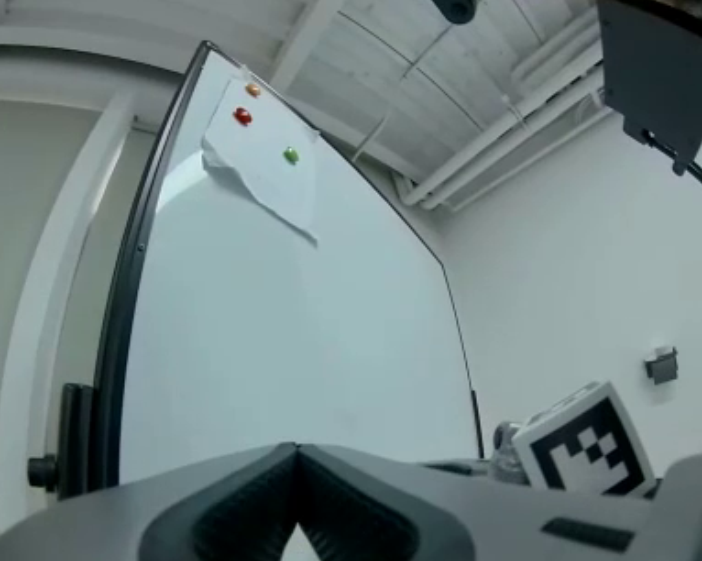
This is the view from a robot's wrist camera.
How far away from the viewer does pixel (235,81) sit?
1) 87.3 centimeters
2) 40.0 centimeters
2

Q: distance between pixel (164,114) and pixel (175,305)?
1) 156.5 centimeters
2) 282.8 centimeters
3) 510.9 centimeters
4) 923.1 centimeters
1

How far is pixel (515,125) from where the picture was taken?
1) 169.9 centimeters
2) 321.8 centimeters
1

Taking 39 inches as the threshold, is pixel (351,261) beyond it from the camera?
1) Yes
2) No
2

